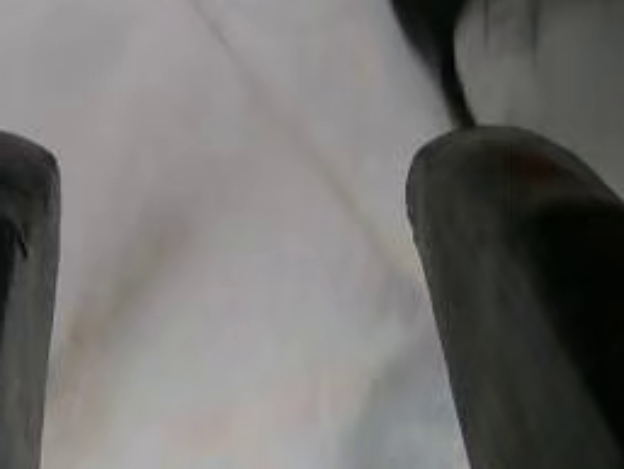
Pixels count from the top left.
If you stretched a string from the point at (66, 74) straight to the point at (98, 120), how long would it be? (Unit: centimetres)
approximately 3.7 cm
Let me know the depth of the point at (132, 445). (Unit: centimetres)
approximately 66.5 cm
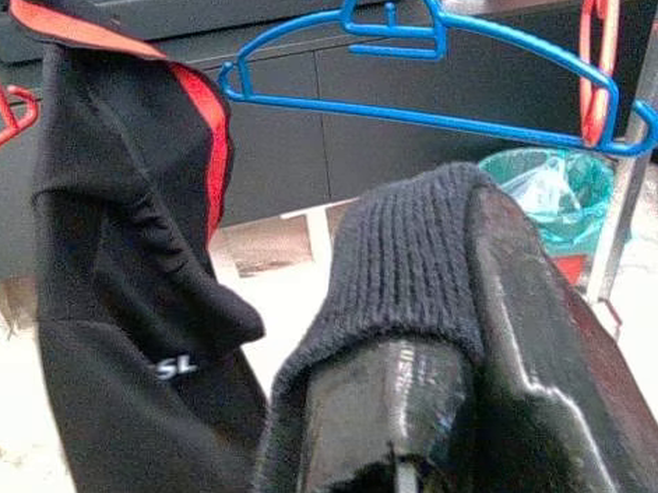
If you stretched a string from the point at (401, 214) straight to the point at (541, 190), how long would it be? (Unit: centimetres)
approximately 103.8 cm
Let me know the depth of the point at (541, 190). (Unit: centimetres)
approximately 103.6 cm
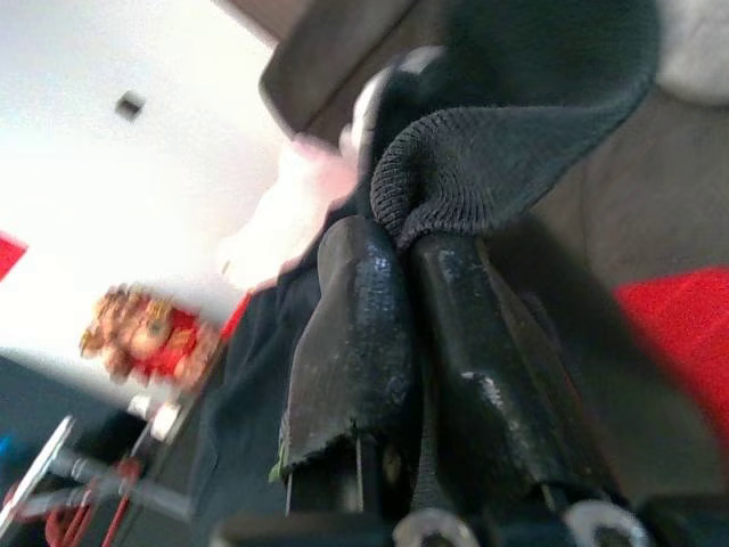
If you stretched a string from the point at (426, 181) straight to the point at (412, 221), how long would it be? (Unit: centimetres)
approximately 0.9 cm
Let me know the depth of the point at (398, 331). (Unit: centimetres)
approximately 6.1 cm
